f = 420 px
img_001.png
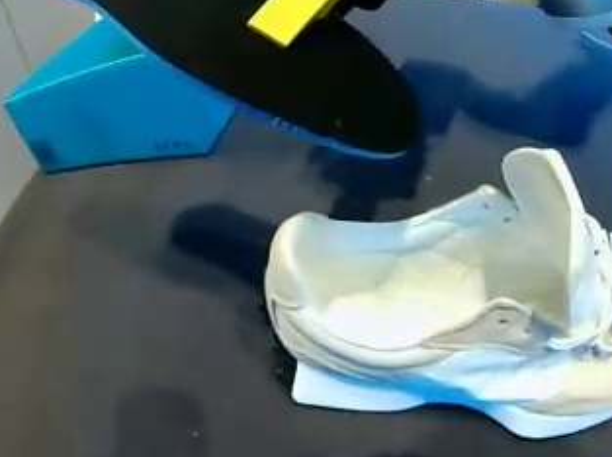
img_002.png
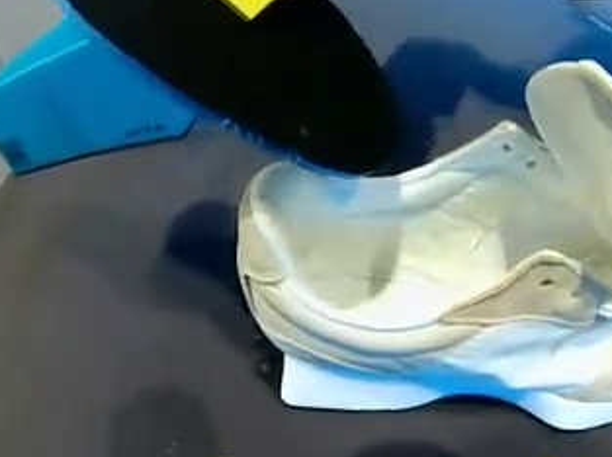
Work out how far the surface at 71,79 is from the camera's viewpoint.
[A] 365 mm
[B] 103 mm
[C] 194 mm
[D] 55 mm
A
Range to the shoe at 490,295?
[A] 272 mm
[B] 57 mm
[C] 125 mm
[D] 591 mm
C
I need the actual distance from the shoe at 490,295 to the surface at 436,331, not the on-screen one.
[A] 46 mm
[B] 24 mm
B
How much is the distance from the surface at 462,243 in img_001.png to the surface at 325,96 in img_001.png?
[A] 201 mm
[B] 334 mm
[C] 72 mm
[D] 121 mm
D
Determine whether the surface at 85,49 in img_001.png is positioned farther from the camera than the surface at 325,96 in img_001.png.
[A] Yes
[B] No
A
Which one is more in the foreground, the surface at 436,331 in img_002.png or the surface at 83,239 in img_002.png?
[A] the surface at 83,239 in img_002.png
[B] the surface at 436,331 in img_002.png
B
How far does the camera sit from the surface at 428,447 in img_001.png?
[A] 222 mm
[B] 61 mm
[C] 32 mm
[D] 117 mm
A
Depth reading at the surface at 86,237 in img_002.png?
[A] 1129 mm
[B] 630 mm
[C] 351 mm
C
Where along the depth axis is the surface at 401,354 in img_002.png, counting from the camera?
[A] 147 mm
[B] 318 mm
A
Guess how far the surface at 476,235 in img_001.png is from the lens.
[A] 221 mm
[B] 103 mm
A
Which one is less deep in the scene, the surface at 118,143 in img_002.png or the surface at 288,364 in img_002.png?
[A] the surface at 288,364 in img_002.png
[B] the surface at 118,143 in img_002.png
A
